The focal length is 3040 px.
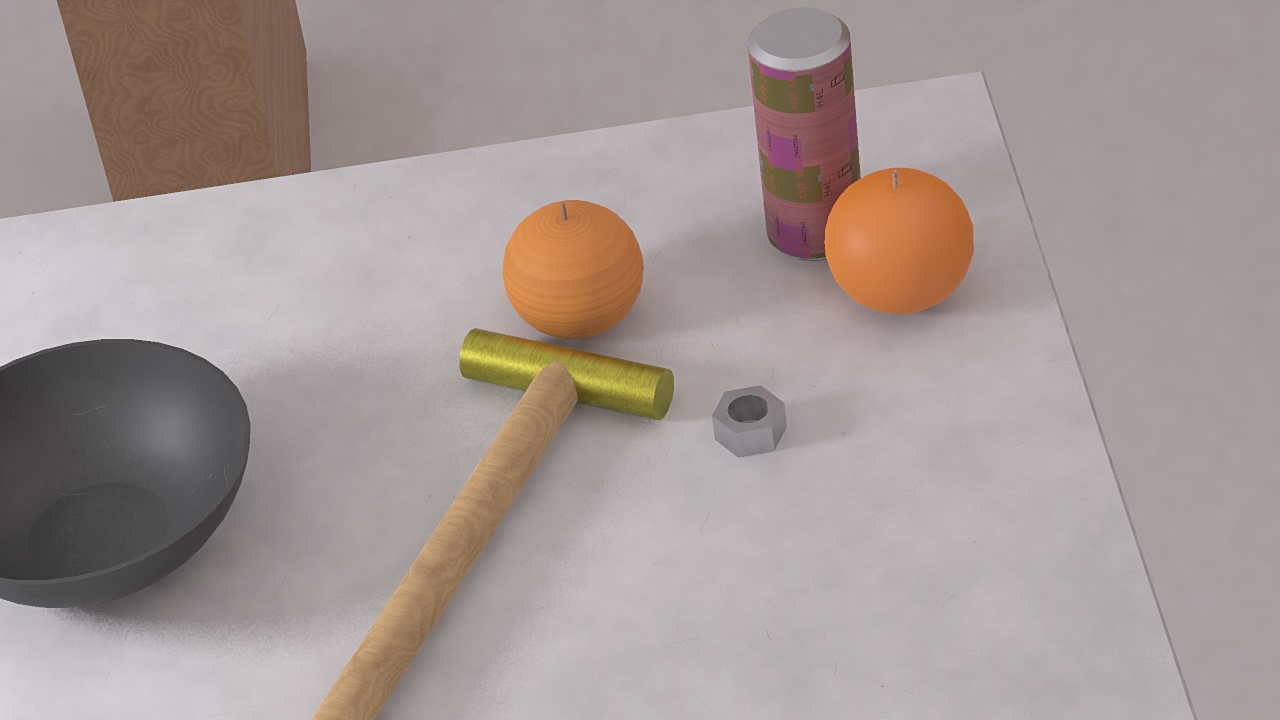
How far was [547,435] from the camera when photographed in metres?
1.530

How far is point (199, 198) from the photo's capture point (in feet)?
5.691

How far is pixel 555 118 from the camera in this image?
3264mm

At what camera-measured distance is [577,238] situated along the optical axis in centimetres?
156.5

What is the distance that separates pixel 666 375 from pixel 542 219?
108mm

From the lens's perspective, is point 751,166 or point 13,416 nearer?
point 13,416

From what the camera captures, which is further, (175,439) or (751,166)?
(751,166)

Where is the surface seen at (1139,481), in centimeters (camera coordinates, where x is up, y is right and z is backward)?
(-11.0, 45.3, -275.8)

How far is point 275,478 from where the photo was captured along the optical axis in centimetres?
155.1

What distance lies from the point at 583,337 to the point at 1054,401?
248 millimetres

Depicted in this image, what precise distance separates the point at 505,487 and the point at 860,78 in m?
1.823

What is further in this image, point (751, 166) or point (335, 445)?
point (751, 166)

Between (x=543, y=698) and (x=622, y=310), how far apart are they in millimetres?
249

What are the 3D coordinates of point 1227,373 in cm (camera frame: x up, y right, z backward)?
(-1.3, 55.1, -285.3)

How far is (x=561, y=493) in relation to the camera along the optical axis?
59.86 inches

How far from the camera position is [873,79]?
10.681 ft

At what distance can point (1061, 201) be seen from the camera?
120.80 inches
